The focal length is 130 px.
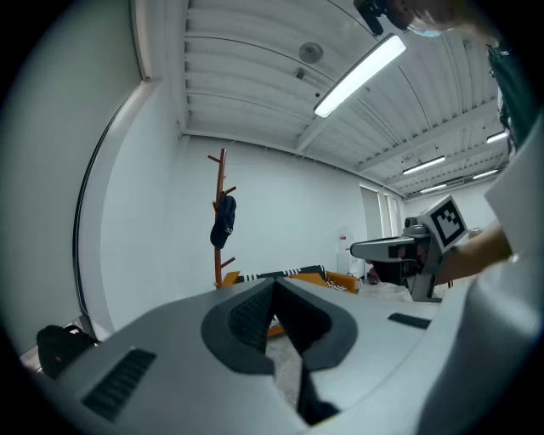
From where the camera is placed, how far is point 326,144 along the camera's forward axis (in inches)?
83.28

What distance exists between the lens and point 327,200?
7.808 feet

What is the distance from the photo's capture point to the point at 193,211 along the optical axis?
4.884ft

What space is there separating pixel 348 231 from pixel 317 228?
2.946ft

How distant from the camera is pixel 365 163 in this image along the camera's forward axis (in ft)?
8.54

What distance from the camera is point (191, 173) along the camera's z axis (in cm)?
153.6

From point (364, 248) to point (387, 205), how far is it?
5.28 m

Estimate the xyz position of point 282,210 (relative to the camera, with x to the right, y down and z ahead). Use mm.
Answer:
(146, -116, 1970)

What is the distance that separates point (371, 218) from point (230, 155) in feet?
12.38

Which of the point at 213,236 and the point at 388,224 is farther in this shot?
the point at 388,224

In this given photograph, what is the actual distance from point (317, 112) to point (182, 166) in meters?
1.82

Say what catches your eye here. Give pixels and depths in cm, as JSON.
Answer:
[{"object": "cap", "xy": [223, 223], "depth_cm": 59.7}, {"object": "stand", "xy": [219, 183], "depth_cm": 67.1}]

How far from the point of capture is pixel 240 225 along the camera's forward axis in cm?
169.9

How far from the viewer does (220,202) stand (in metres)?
0.62

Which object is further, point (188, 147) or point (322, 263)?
point (322, 263)

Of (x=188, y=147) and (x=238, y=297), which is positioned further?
(x=188, y=147)

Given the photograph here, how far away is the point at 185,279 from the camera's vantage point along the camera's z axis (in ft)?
4.33

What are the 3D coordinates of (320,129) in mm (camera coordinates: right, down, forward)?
(686, -1274, 1570)
